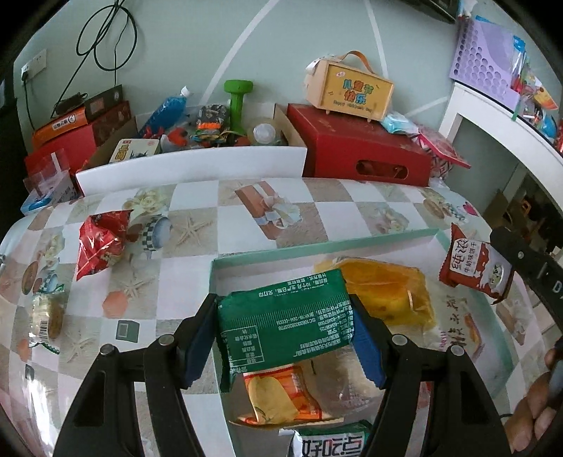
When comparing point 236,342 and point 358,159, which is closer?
point 236,342

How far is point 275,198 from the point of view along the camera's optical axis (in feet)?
0.906

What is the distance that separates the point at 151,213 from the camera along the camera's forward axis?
23.5 centimetres

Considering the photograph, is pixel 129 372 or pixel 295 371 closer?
pixel 129 372

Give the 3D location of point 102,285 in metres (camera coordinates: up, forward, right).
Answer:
(-0.046, 0.167, -0.187)

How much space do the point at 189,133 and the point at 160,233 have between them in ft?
1.032

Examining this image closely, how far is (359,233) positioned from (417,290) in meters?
0.129

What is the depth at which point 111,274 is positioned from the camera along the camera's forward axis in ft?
0.582

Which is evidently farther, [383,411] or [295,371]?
[295,371]

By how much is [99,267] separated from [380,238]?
29.8 centimetres

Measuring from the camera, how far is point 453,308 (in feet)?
0.411

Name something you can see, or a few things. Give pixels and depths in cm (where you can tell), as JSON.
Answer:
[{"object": "shallow tray", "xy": [316, 246], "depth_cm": 20.2}, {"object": "biscuit pack", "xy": [47, 316]}, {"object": "green packet", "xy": [281, 316], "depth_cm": 10.2}, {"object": "red bag", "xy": [101, 242], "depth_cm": 15.1}, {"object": "orange packet", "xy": [387, 291], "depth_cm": 14.6}]

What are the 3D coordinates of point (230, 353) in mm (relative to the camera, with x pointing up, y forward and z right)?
(-53, 92, -24)

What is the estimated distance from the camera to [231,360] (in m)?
0.090

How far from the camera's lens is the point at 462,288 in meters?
0.145

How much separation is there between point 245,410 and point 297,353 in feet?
0.193

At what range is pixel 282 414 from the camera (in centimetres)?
9.5

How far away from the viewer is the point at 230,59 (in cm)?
39.7
